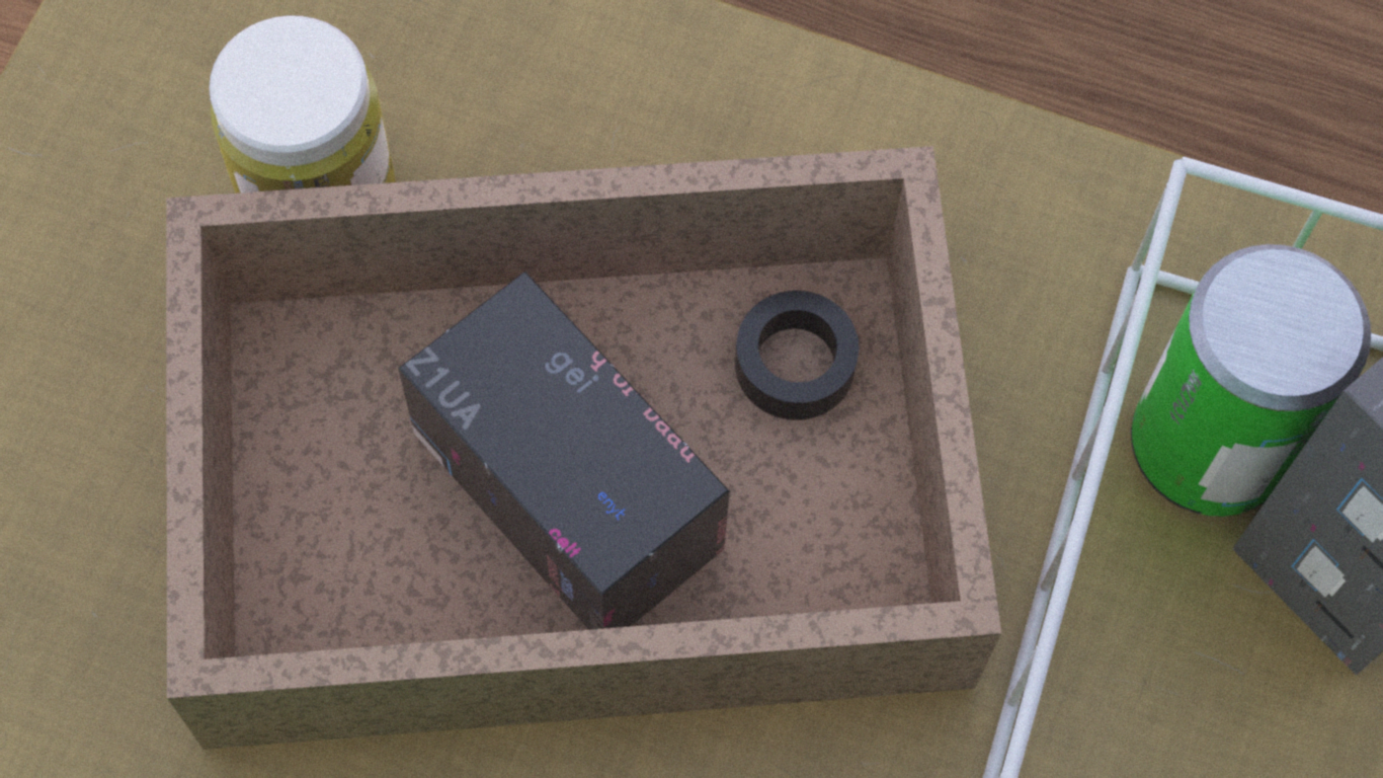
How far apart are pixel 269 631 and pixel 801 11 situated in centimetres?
99.7

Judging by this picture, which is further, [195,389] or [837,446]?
[837,446]

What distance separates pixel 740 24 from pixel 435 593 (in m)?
0.290

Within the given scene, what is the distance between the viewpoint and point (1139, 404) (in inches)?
37.84

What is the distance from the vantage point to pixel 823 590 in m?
0.946

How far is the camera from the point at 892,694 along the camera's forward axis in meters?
0.932

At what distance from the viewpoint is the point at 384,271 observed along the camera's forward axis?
38.31 inches

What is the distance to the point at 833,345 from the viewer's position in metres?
0.977

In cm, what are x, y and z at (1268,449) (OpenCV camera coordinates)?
(21.5, 2.3, 89.0)

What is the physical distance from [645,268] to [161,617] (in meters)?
0.241

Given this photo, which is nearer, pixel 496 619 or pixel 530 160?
pixel 496 619

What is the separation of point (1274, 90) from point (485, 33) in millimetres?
927

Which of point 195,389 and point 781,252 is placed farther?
point 781,252

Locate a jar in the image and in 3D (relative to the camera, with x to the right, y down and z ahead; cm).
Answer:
(297,109), at (-15.2, -10.8, 92.0)

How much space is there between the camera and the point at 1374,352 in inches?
39.09

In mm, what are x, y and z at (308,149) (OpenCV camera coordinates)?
(-147, -92, 917)

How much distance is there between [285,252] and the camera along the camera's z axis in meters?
0.950

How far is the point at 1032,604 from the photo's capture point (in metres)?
0.943
